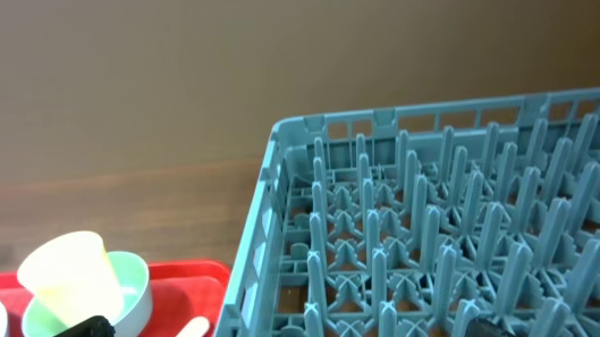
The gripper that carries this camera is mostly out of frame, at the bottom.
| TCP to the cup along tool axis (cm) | 21 |
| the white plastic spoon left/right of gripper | left |
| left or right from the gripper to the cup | left |
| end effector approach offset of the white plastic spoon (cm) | 20 |
